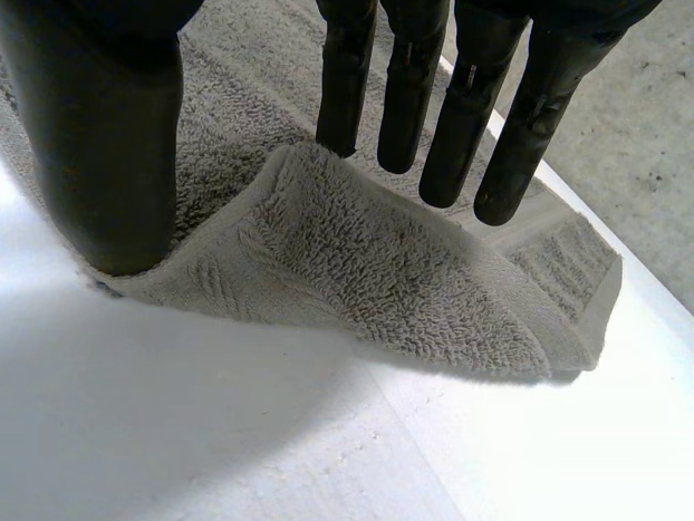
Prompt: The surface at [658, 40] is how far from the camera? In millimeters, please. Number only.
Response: 511

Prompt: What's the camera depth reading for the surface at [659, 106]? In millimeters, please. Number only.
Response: 517

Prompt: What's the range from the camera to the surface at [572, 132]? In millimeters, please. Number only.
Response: 579

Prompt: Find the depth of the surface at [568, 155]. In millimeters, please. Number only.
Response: 585

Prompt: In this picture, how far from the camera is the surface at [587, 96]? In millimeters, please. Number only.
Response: 563

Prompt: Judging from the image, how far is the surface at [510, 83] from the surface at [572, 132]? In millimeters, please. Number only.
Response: 111

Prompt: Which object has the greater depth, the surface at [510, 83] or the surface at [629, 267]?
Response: surface at [510, 83]

